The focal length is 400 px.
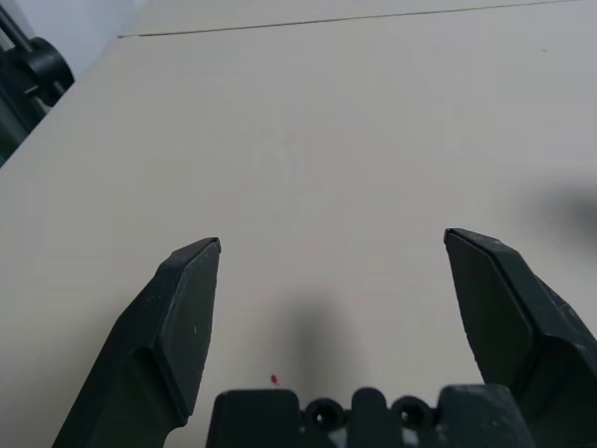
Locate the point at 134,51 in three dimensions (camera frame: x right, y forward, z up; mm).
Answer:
(-156, 383, 165)

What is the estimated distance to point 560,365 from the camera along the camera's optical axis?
0.238ft

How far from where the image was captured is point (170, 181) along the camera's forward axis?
24.2 centimetres

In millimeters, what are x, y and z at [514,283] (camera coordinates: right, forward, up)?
(47, 86, -13)

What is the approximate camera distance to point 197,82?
0.328 metres

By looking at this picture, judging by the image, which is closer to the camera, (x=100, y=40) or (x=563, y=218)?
(x=563, y=218)

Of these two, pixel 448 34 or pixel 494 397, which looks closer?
pixel 494 397

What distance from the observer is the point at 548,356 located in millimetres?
74

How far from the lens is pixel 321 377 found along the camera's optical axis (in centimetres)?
15.3

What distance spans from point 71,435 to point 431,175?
0.704ft

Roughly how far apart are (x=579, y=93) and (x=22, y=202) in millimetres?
378

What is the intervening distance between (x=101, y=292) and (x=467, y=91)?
27.6 centimetres

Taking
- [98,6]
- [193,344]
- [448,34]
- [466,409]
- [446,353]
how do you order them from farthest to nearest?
[98,6], [448,34], [446,353], [193,344], [466,409]

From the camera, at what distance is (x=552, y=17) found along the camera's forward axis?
376 mm

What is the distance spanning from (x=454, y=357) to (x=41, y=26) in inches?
48.92

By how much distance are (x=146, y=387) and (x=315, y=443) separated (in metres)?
0.040

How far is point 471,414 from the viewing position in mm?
59

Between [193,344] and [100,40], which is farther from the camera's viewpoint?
[100,40]

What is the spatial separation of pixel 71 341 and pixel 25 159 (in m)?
0.162

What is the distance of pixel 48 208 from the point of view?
23.2cm

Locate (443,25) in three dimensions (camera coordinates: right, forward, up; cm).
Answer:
(13.9, 38.0, 19.0)

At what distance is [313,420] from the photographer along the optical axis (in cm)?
6.0

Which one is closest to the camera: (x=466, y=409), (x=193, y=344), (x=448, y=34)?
(x=466, y=409)
